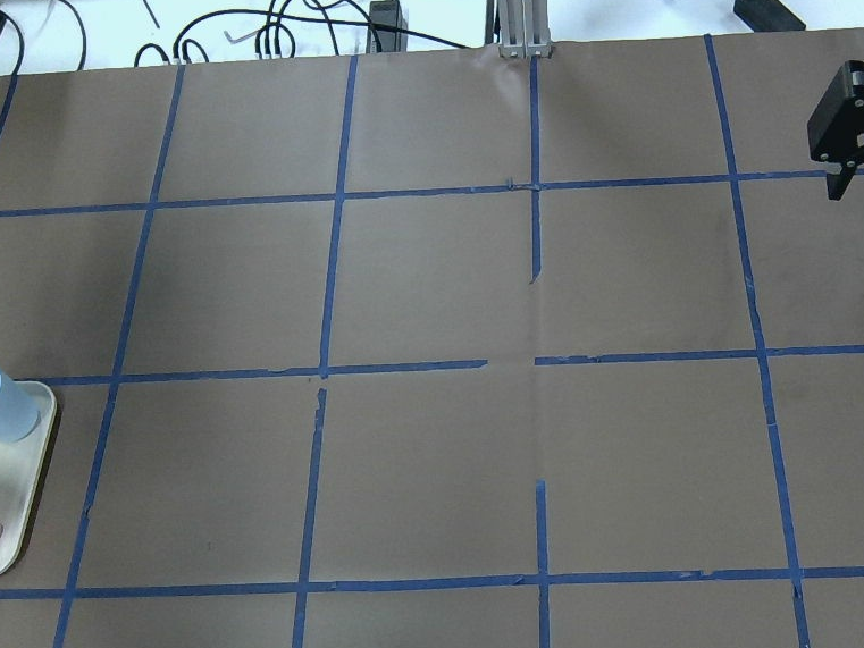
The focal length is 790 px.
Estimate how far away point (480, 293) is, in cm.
92.2
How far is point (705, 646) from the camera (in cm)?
75.0
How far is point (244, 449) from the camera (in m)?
0.862
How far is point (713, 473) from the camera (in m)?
0.825
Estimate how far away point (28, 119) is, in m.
1.084
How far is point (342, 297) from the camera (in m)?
0.935
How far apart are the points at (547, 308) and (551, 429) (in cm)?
14.8
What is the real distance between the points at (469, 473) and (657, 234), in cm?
36.4
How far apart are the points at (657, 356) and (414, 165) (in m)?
0.398
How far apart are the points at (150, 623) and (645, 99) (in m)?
0.842
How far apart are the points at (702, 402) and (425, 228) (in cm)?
39.0
